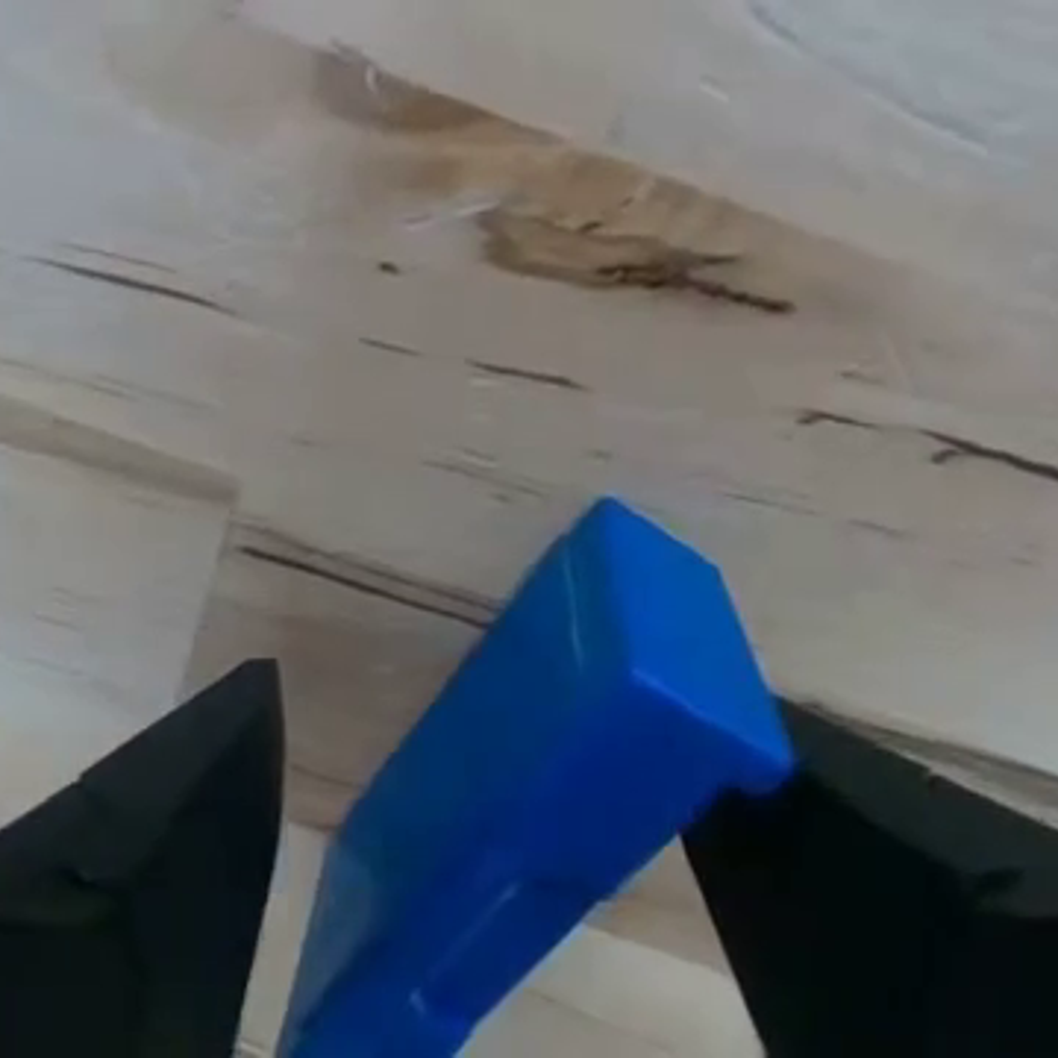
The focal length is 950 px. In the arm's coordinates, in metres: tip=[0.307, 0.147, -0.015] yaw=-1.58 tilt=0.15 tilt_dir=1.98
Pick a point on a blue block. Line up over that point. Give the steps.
Blue block: pixel (601, 718)
Going straight down, the gripper lands at: (494, 686)
Offset right in the image ~ 0.009 m
Offset up in the image ~ 0.018 m, ignoring height (the point only appears below the landing spot because of the viewpoint)
Image right, in the arm's axes = (cos(yaw), sin(yaw)) = (cos(-1.58), sin(-1.58)) = (-0.009, -1.000)
Image up, in the arm's axes = (-sin(yaw), cos(yaw)) = (1.000, -0.009)
Move = offset right * image right + offset up * image up = 0.009 * (-0.009, -1.000) + 0.018 * (1.000, -0.009) = (0.018, -0.009) m
Goal = tip + move = (0.307, 0.147) + (0.018, -0.009) = (0.325, 0.138) m
Distance to move = sqrt(0.018**2 + (-0.009)**2) = 0.02012 m
Lined up before moving (within 0.02 m)? 0.02012 >= 0.02, so no
